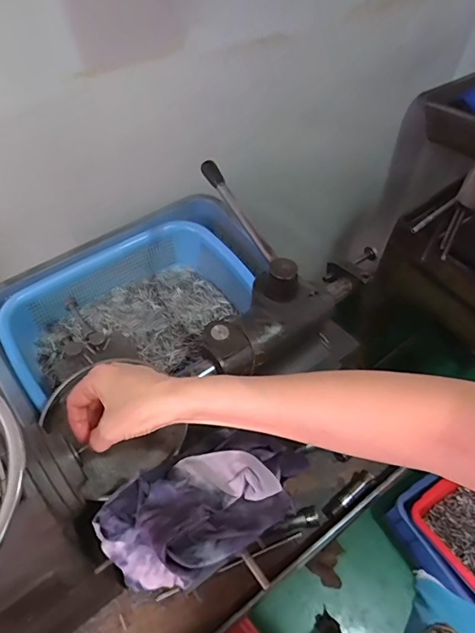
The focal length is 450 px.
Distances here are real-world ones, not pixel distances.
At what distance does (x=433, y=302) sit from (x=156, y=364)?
0.620 m

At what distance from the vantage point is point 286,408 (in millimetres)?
337

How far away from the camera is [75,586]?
43.3 centimetres

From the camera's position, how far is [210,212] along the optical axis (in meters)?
0.748

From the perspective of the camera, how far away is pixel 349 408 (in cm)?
32.1

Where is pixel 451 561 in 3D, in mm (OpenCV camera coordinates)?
(488, 561, 1026)

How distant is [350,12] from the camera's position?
3.222 ft

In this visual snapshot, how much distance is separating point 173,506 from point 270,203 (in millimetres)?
959

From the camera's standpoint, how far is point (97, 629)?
51.6 cm

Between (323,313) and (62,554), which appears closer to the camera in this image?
(62,554)

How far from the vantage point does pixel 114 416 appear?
0.372 meters

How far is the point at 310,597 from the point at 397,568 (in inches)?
9.30

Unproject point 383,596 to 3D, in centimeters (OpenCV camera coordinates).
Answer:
(36.0, 69.1, 110.7)

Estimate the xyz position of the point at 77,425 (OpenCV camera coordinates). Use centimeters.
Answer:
(-14.2, 9.6, 39.8)

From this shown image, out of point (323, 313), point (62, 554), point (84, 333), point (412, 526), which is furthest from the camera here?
point (412, 526)

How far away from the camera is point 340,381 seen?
0.329 m

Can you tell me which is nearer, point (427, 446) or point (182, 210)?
point (427, 446)

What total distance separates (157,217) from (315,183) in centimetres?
60.4

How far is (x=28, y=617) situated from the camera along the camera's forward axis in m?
0.421

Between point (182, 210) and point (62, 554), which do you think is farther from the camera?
point (182, 210)

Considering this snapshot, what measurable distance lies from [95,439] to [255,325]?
0.190 m

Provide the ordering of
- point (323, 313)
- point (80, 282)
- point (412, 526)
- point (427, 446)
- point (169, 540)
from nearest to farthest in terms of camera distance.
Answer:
point (427, 446), point (169, 540), point (323, 313), point (80, 282), point (412, 526)

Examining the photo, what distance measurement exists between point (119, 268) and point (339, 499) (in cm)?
47.6
